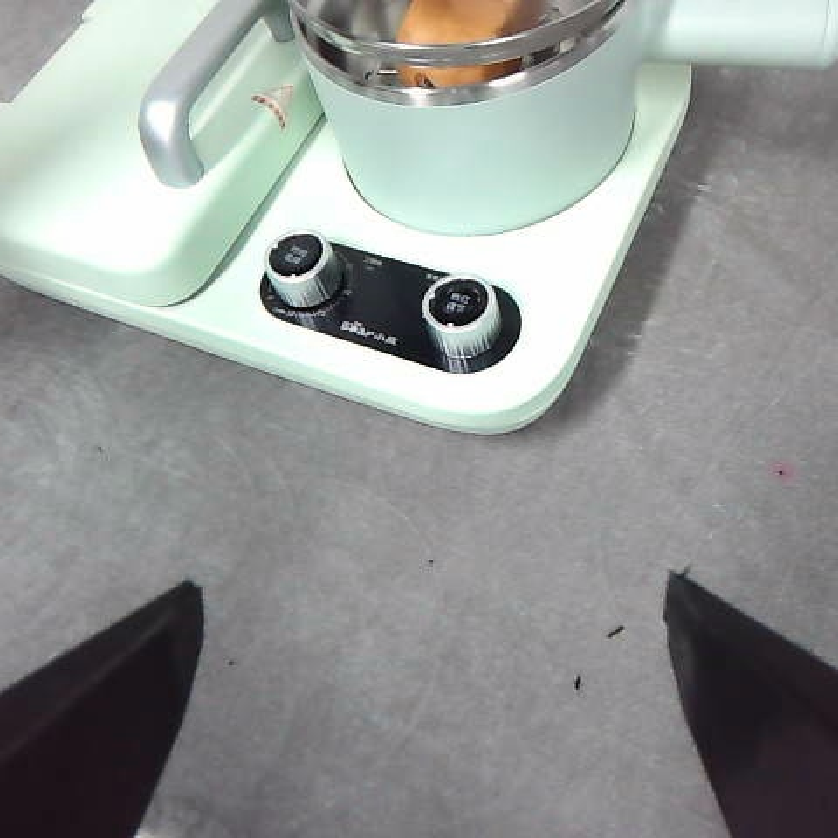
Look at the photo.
Sideways and up-down adjustment to point the claw at the steamer near 472,147 in cm? Use signs: + is right and up.
=> (+1.6, +5.8)
What depth would a depth sensor at the camera report for the steamer near 472,147 in cm?
=> 33.4
